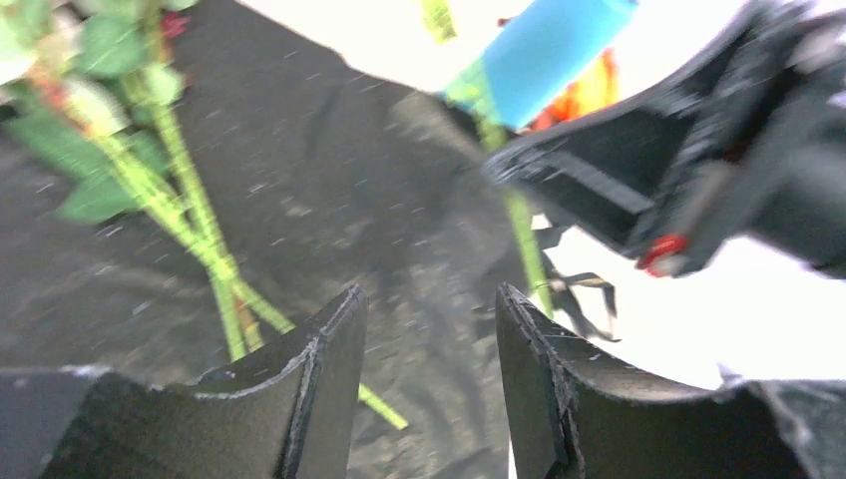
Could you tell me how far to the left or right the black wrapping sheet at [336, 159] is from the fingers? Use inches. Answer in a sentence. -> To be in line with the black wrapping sheet at [336, 159], the fingertips should slide 3.4 in to the left.
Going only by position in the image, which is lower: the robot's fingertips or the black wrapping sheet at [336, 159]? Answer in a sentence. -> In the image, the robot's fingertips appear lower than the black wrapping sheet at [336, 159].
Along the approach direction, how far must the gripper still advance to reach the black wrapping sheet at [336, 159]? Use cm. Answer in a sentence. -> Counting only the direction the gripper points, the black wrapping sheet at [336, 159] is ahead of the jaw tips by 23.3 cm.
